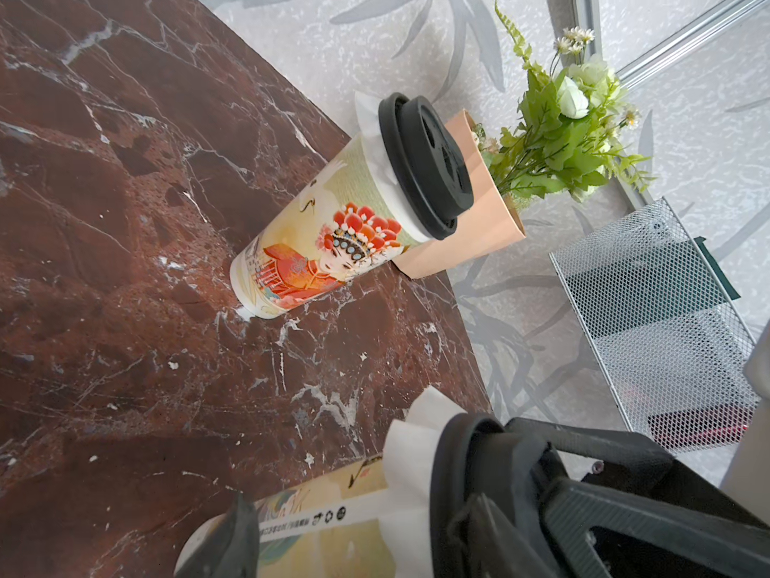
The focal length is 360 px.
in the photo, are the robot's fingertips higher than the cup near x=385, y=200 No.
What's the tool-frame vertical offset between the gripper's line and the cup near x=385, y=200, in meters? I'd say 0.050 m up.
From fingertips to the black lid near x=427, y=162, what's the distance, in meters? Around 0.171 m, I'd say.
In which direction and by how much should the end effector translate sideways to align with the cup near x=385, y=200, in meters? Approximately 0.015 m to the right.
